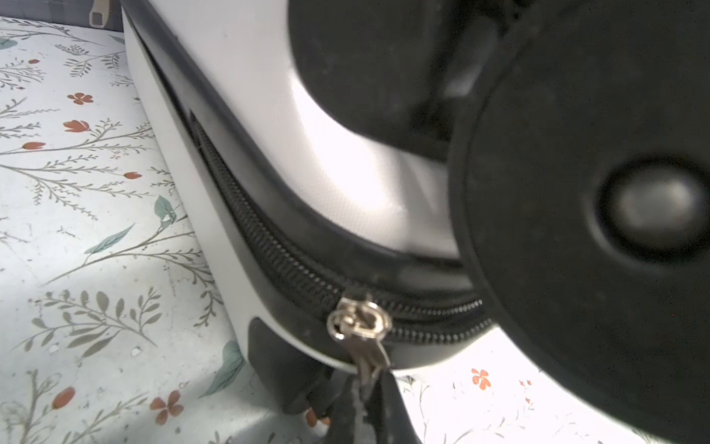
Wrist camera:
Is the camera closer to the spot at (161,179) than to the spot at (192,366)? Write 1 for yes and 0 for no. 0
Quick one: depth of the spot at (258,62) in m? Leave out the unit. 0.082
I'd like to know which is nearer the camera: the spot at (80,233) or the spot at (136,342). spot at (136,342)
